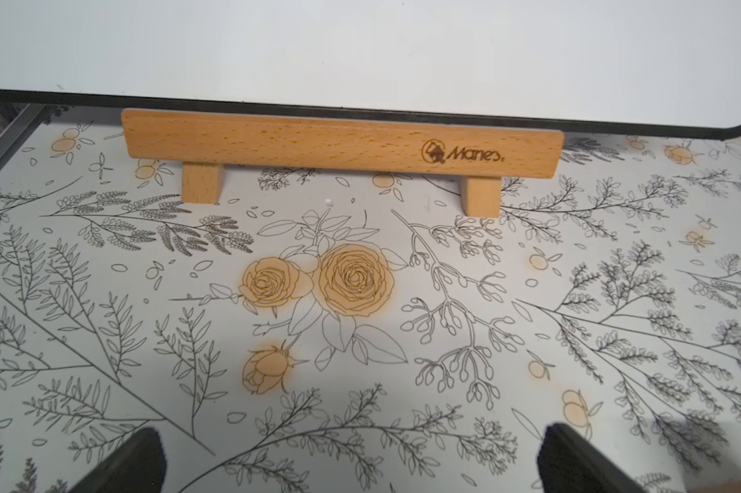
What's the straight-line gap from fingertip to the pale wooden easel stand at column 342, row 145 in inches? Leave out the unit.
4.4
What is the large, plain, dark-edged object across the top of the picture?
A white board or panel
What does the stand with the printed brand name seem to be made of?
Wood
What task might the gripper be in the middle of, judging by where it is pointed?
Approaching a small stand
